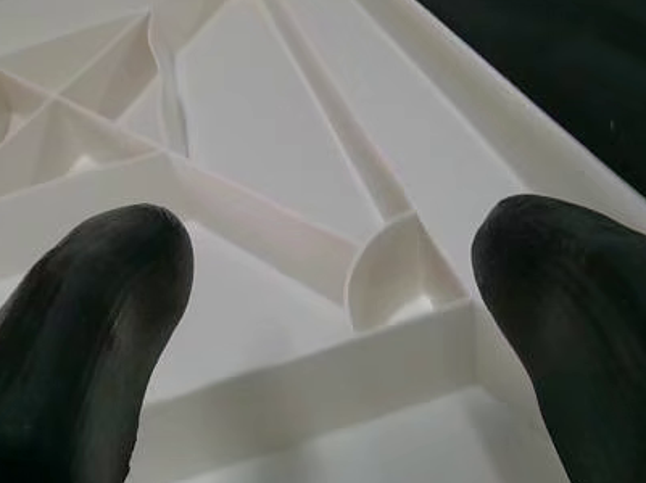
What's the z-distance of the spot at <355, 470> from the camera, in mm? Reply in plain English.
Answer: The estimated depth of the spot at <355, 470> from the camera is 166 mm.
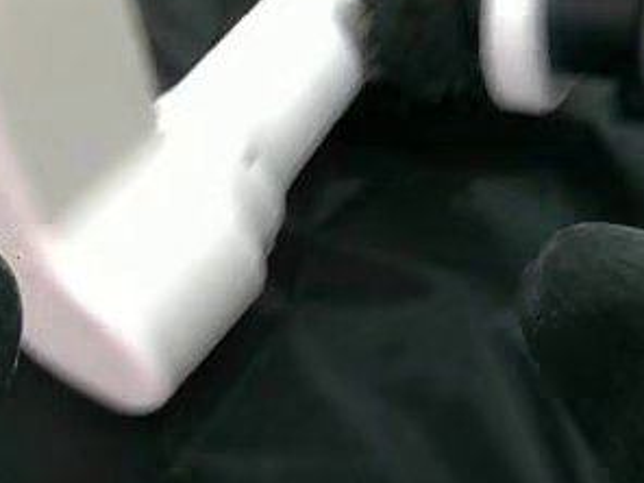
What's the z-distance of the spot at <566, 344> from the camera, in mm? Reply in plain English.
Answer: The estimated depth of the spot at <566, 344> from the camera is 98 mm.
